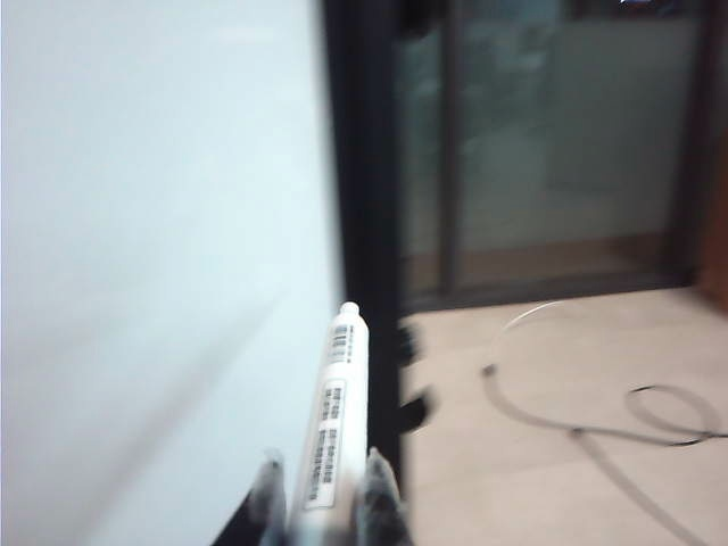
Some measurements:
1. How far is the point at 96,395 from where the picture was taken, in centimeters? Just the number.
29.5
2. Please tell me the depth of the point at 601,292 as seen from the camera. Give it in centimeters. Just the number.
230.0
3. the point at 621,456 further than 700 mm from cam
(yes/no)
yes
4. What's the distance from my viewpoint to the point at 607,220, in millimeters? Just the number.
2167
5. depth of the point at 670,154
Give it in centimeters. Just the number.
210.5
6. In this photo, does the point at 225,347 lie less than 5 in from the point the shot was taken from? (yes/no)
no
